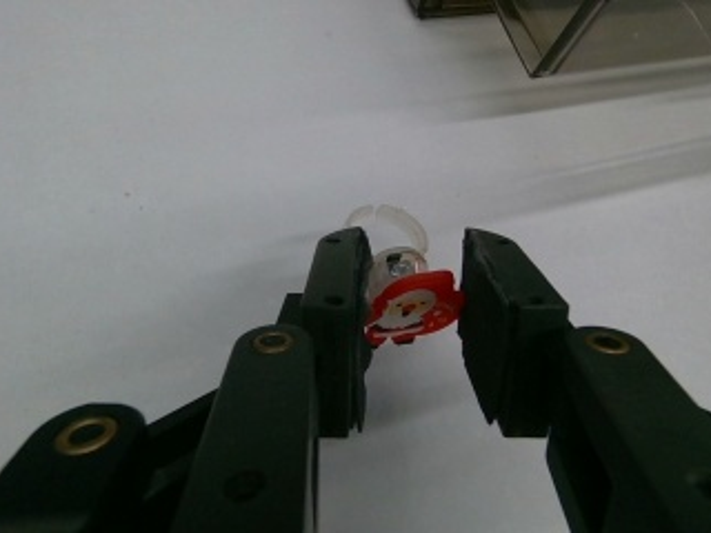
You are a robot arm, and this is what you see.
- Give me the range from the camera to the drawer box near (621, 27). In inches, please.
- I'd estimate 5.1 in.
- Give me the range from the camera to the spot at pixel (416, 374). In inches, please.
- I'd estimate 5.2 in.
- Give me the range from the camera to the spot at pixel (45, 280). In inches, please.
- I'd estimate 5.0 in.
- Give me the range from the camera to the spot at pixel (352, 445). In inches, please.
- I'd estimate 4.8 in.
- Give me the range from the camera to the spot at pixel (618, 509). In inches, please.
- I'd estimate 2.1 in.
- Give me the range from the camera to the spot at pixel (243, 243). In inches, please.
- I'd estimate 5.5 in.
